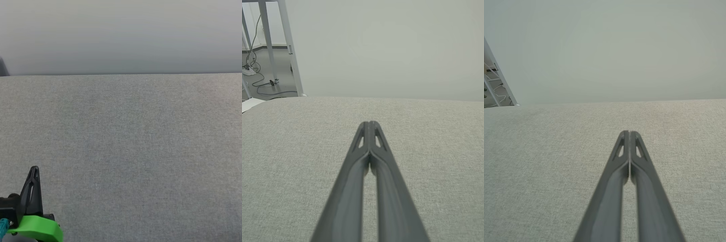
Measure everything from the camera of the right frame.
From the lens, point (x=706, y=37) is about 49 cm away.
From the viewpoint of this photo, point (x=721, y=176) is 21 cm away.
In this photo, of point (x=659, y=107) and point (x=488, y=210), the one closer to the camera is point (x=488, y=210).
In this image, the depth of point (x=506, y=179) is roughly 28 cm.
